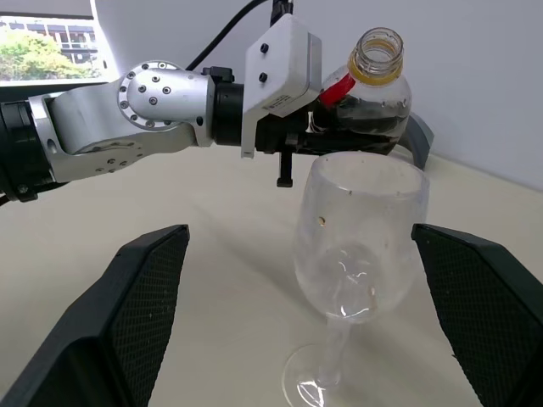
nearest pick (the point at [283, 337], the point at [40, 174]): The point at [40, 174]
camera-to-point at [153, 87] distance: 0.234 m
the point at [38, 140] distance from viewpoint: 0.224 m
